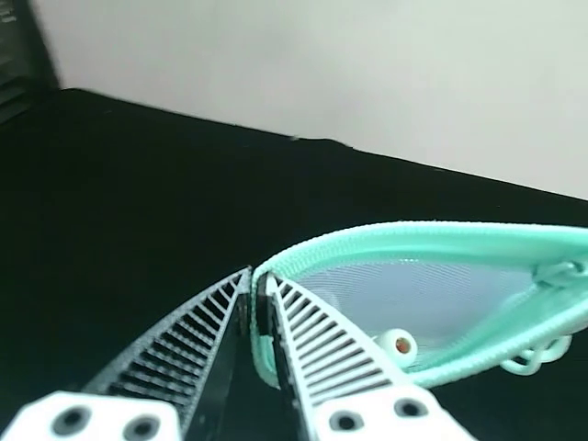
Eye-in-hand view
how far away is point (378, 401) from the camera in this shot
Measure in cm. Answer in a sentence.

The distance between the camera and point (378, 401) comes out to 7.5 cm.

how far away is point (486, 178) from the camera in this shot
Measure in cm. Answer in a sentence.

The depth of point (486, 178) is 53.9 cm.

Let me know whether point (413, 187) is farther from the camera than 120 cm. Reply YES or NO.

NO

Find the distance between point (326, 160) and the camera. Measure in cm. Answer in a sentence.

Measured from the camera, point (326, 160) is 51.8 cm away.

At what distance from the camera does point (256, 48) appear, in cm? Answer in a sentence.

From the viewpoint of this photo, point (256, 48) is 49.3 cm away.

How far is point (326, 160) from point (378, 401), in cm? Answer in a sentence.

Point (378, 401) lies at a distance from point (326, 160) of about 45.7 cm.

Measure the straight-line distance from point (455, 96) to point (256, 48). Measure in cm. Answer in a sentence.

The distance from point (455, 96) to point (256, 48) is 23.7 cm.

How far is it from point (413, 187) over to point (367, 81), in cm? Answer in a sentence.

Point (413, 187) and point (367, 81) are 13.8 cm apart.

